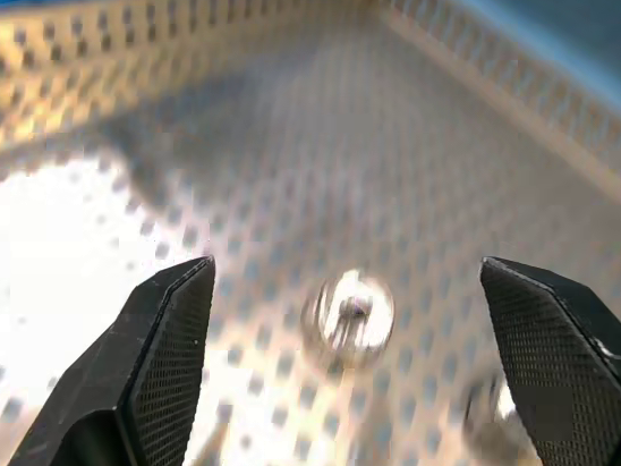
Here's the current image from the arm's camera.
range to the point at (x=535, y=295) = 8.2 centimeters
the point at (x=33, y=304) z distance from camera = 17.7 centimeters
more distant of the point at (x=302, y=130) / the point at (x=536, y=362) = The point at (x=302, y=130)
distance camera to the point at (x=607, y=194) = 29.4 centimeters
